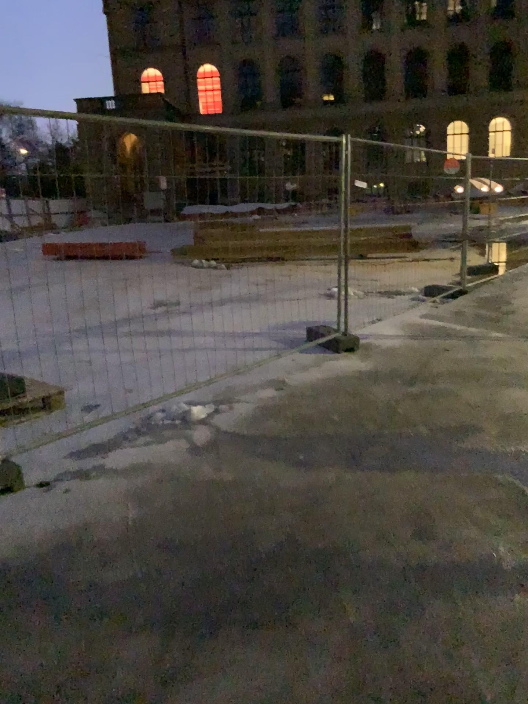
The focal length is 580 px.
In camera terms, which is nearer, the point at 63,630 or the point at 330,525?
the point at 63,630

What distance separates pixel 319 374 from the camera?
475 centimetres

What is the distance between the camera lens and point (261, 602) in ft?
7.21

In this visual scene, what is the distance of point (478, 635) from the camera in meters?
2.00

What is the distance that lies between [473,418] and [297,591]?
83.4 inches

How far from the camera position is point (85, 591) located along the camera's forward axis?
7.48 ft

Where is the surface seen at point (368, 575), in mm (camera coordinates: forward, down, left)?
(2336, 921, -422)

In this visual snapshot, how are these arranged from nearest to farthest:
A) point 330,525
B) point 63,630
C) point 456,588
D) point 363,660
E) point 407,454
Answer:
point 363,660
point 63,630
point 456,588
point 330,525
point 407,454

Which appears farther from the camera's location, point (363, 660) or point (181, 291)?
point (181, 291)

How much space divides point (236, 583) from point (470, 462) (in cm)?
161

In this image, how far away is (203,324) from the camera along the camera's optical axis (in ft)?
13.9

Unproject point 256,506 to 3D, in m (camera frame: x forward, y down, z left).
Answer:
(2.88, 0.80, 0.03)

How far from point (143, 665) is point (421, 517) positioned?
1.42m

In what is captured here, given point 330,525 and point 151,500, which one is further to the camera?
point 151,500

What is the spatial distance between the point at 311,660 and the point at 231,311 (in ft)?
9.32

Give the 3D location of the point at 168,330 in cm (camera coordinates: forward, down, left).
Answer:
(400, -10, 65)

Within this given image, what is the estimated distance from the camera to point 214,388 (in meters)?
4.49

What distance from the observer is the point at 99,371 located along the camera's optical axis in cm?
364

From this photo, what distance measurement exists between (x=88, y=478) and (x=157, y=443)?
1.76 feet

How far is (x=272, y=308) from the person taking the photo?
4691mm

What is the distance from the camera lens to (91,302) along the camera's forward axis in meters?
3.54

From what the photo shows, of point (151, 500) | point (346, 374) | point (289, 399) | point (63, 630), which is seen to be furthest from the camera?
point (346, 374)

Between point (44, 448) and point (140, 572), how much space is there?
1.38 metres
